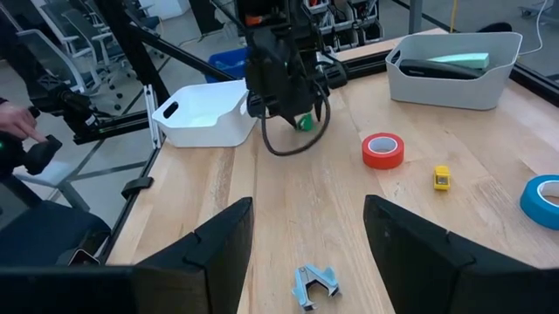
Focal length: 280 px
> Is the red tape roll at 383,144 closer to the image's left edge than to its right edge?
no
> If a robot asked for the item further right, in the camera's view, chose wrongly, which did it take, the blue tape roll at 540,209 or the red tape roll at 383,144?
the red tape roll
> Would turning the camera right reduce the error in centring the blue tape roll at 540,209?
yes
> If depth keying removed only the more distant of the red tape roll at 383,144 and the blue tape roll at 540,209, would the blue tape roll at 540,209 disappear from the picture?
no
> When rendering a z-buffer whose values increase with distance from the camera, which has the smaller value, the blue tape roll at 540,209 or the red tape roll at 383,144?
the blue tape roll
